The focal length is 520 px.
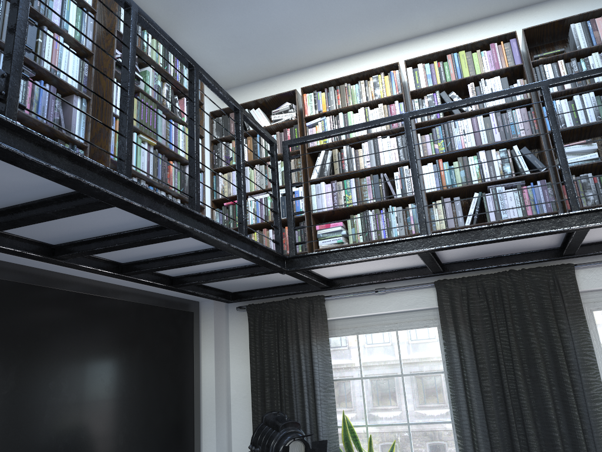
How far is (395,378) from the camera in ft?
13.1

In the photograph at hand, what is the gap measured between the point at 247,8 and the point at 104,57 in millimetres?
1371

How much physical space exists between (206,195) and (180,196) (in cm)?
94

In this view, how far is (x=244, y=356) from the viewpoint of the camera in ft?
14.2

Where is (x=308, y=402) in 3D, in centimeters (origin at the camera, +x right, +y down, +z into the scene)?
(6, 148, 390)

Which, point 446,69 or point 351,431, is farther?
point 446,69

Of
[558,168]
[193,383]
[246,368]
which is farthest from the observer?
[246,368]

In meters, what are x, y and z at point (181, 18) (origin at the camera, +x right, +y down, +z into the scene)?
(-0.95, -1.47, 4.12)

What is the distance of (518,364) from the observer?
3.47m

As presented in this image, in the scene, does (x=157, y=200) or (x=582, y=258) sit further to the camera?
(x=582, y=258)

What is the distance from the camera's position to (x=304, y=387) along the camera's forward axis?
3975 millimetres

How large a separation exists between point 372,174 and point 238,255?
1689mm

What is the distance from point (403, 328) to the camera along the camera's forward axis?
13.3 ft

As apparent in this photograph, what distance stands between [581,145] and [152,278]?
3065mm

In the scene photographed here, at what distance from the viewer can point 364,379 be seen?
4.05 meters

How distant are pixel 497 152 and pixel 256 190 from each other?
1930 millimetres

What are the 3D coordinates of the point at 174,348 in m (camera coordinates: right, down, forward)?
(-0.93, 1.06, 3.85)

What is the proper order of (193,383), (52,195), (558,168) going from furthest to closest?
(193,383)
(558,168)
(52,195)

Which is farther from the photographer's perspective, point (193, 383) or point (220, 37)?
point (220, 37)

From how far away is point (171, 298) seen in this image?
3.93 m

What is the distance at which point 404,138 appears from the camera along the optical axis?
4067 millimetres

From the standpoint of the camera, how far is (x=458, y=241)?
10.0ft

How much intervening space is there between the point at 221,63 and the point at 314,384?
2.88 meters
